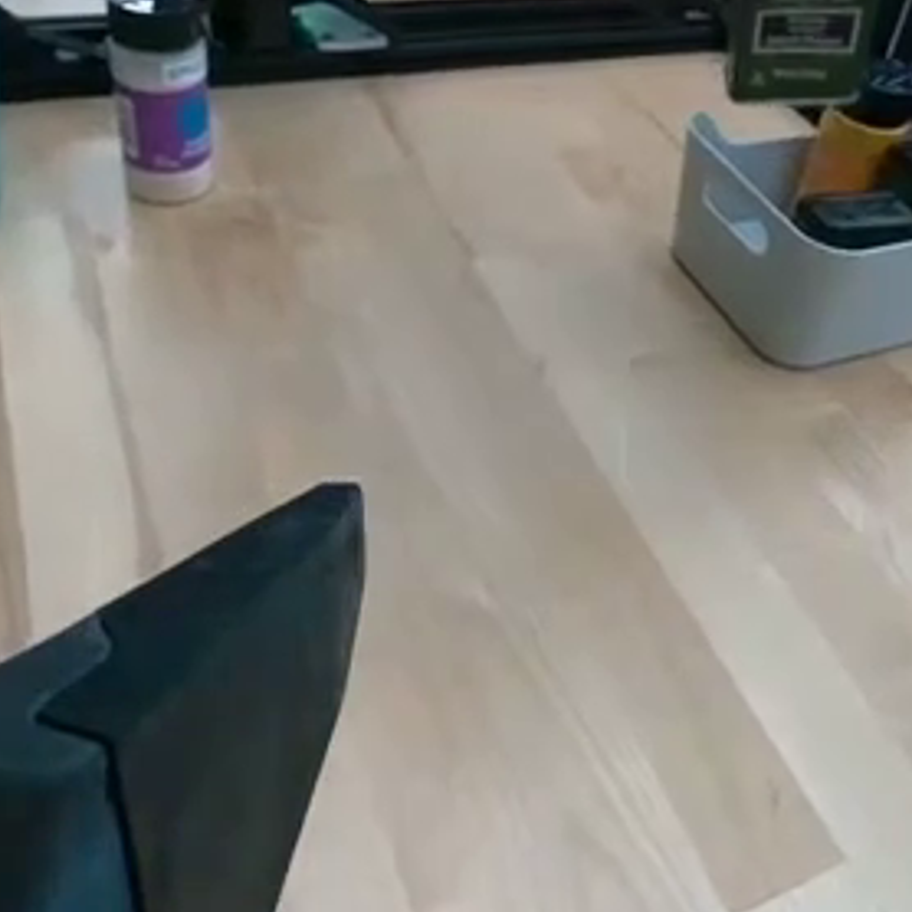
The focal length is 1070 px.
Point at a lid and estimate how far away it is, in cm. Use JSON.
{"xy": [152, 4], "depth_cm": 52.5}
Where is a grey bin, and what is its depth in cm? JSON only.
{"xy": [825, 303], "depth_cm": 52.3}
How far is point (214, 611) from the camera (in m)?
0.073
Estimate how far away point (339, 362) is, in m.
0.509
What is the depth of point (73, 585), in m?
0.395
